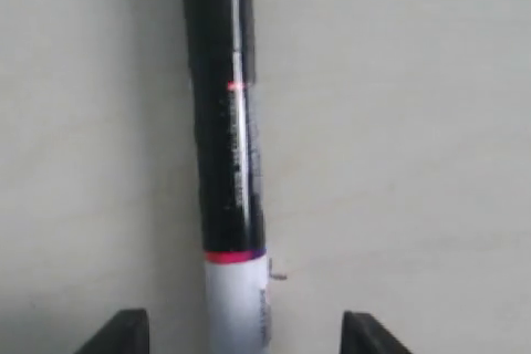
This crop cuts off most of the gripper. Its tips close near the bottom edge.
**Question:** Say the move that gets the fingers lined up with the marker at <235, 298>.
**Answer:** 0.3 centimetres to the left; 1.3 centimetres up

